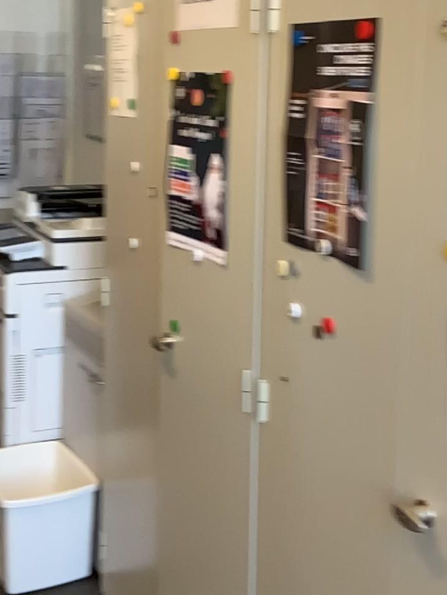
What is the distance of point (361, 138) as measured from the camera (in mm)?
1631

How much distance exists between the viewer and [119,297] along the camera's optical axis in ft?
8.91

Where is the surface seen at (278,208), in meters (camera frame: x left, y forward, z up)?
(-0.10, 1.90, 0.17)

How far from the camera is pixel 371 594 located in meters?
1.73

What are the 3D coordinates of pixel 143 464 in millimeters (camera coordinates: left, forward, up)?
(211, 2650, -432)

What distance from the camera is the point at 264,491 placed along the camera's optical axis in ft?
6.76

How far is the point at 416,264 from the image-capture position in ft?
5.01

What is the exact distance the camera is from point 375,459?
168 cm

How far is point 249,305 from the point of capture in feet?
6.62

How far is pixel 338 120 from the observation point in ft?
5.49

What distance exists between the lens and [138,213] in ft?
8.33
